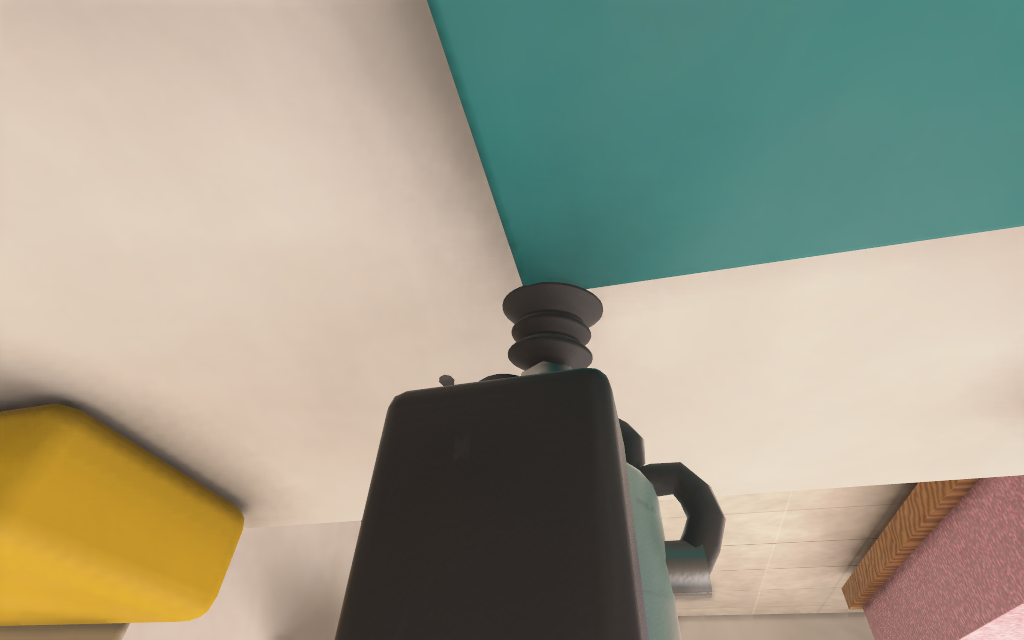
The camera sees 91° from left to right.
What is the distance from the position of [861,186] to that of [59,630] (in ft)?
1.318

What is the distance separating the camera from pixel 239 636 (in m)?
1.394

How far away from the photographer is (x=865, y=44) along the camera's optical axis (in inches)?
2.97

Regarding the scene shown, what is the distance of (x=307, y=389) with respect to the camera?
7.98 inches

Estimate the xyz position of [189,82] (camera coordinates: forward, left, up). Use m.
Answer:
(0.113, 0.072, 0.053)

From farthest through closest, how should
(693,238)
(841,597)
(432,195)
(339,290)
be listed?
(841,597), (339,290), (432,195), (693,238)

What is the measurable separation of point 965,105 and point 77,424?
11.61 inches

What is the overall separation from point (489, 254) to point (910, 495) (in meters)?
2.292

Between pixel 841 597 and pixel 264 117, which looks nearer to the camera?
pixel 264 117

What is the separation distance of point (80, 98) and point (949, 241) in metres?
0.222

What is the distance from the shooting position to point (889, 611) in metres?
2.247

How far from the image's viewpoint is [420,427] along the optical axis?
6.7 centimetres

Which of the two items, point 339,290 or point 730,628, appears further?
point 730,628

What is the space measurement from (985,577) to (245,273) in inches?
87.04

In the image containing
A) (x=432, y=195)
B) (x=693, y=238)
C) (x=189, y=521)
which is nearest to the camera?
(x=693, y=238)

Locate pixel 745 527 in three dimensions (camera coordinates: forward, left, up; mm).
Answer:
(2310, -1065, -947)

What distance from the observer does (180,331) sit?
7.02 inches

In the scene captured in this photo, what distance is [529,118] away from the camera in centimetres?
8.7

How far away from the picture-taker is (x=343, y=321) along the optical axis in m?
0.171

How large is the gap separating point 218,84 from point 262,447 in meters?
0.178

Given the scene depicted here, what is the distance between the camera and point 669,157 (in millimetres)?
91

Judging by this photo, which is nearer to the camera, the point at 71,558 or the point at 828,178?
the point at 828,178

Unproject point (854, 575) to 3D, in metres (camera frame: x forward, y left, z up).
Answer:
(2.456, -1.662, -1.239)
